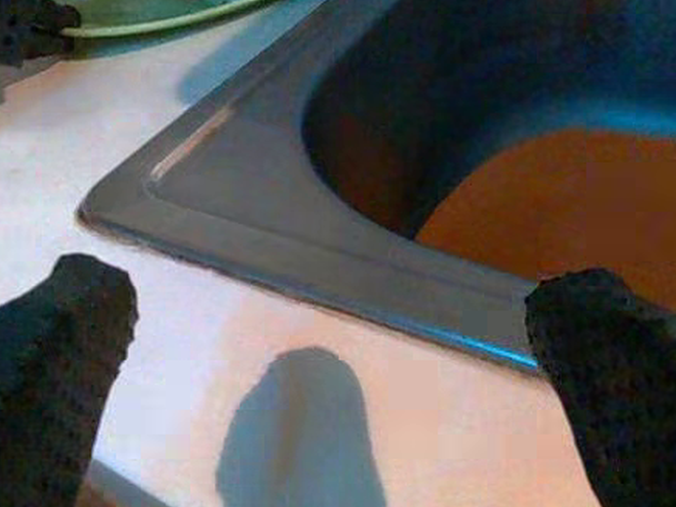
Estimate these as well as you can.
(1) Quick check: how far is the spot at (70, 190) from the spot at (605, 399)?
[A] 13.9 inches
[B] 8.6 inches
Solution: B
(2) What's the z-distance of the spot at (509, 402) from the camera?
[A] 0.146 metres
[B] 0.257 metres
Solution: A
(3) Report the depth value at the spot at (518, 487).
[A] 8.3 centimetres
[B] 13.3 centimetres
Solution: B
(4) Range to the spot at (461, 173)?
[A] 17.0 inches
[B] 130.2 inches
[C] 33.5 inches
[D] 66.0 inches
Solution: A
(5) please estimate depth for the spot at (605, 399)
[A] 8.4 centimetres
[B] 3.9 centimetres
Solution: A
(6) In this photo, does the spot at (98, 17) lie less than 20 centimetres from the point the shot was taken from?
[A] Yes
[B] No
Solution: B
